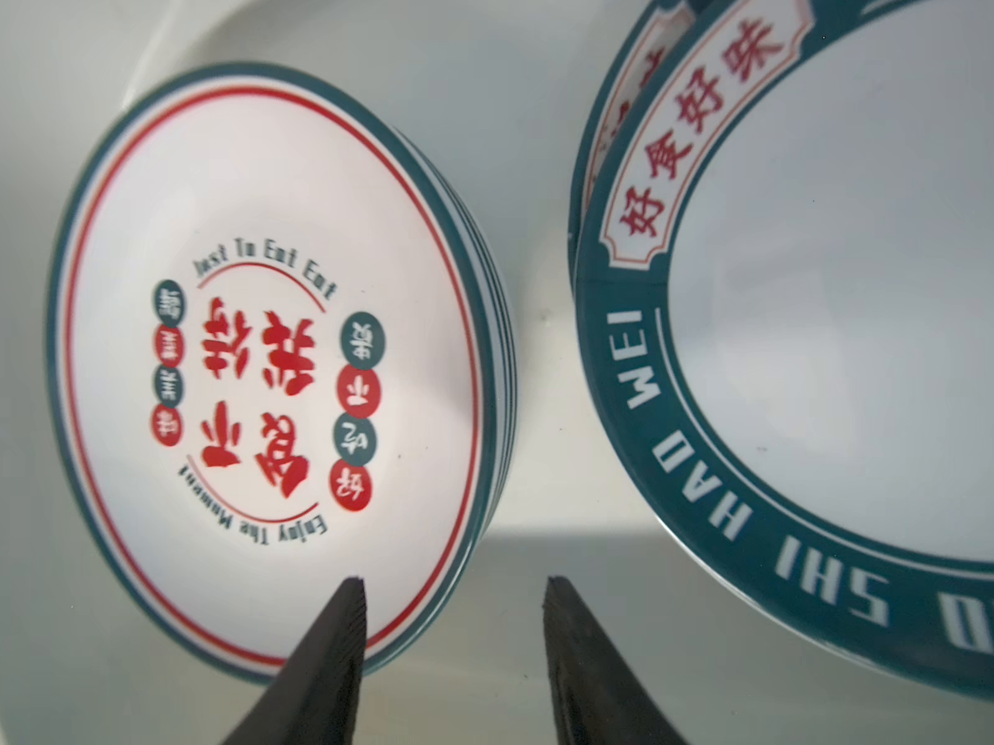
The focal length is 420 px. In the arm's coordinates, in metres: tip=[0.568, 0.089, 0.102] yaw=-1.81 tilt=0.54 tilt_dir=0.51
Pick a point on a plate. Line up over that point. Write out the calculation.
Plate: pixel (822, 303)
Where the gripper would land: (524, 477)
Gap right in the picture: about 0.089 m
Gap up in the picture: about 0.063 m
Picture right, in the arm's axes = (cos(yaw), sin(yaw)) = (cos(-1.81), sin(-1.81)) = (-0.237, -0.972)
Picture up, in the arm's axes = (-sin(yaw), cos(yaw)) = (0.972, -0.237)
Move = gap right * picture right + gap up * picture up = 0.089 * (-0.237, -0.972) + 0.063 * (0.972, -0.237) = (0.040, -0.101) m
Goal = tip + move = (0.568, 0.089) + (0.040, -0.101) = (0.608, -0.012) m
Distance to move = sqrt(0.040^2 + (-0.101)^2) = 0.109 m
Already lined up (within 0.02 m)? 0.109 >= 0.02, so no
